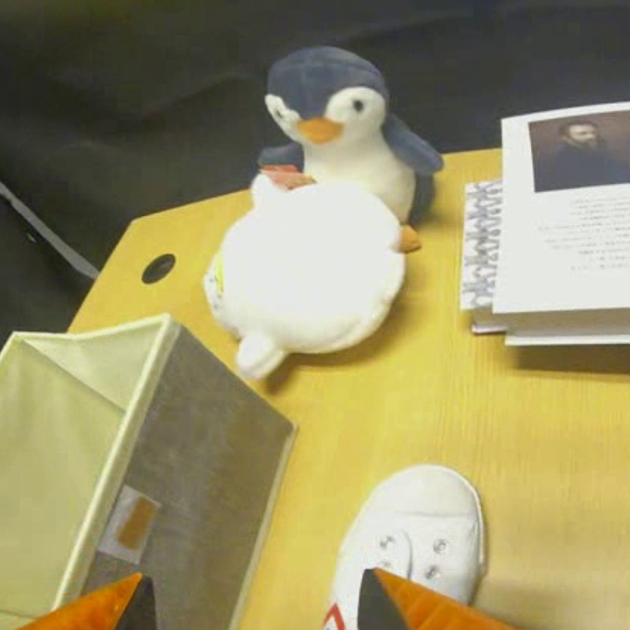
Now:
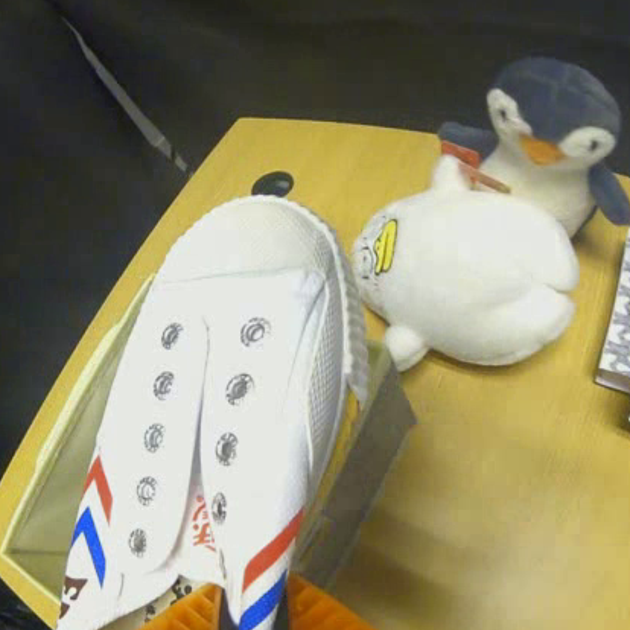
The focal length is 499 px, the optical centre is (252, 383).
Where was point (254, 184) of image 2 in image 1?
[144, 271]
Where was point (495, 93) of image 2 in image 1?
[268, 99]
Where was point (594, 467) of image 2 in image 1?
[502, 419]
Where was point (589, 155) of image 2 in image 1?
[362, 116]
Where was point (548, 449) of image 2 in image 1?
[445, 415]
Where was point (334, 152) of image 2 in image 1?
[206, 224]
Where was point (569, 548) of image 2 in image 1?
[508, 514]
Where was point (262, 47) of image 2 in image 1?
[130, 148]
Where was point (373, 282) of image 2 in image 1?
[221, 307]
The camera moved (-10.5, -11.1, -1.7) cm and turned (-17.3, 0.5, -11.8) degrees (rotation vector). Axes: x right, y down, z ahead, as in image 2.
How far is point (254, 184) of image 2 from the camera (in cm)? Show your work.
In image 1: (144, 271)
Lens distortion: too large to triangulate
Depth by eye ≈ 62.7 cm
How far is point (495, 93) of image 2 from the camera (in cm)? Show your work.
In image 1: (268, 99)
Lens distortion: too large to triangulate
Depth by eye ≈ 27.8 cm
